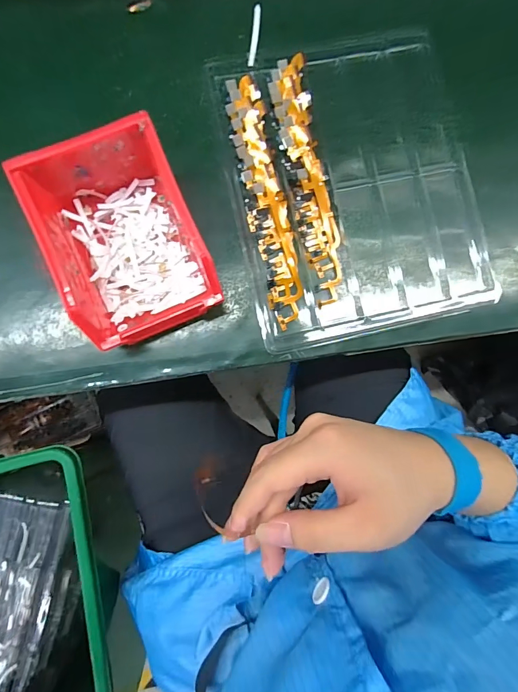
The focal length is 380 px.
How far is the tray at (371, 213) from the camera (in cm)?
34.9
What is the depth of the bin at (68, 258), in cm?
29.4
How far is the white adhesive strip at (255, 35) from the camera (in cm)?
34.7
